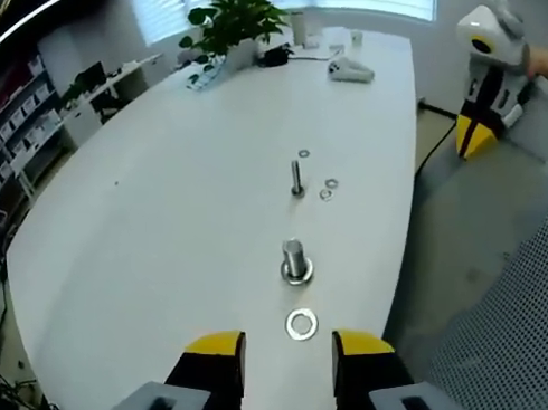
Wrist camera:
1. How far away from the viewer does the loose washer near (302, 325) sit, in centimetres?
24.2 centimetres
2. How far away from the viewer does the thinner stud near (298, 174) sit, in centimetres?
31.5 centimetres
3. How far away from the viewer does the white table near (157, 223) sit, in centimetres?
35.7 centimetres
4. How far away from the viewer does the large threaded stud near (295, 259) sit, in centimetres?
23.2 centimetres
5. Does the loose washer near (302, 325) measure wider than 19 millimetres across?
Yes
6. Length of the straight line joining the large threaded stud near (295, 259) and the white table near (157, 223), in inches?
10.3 inches
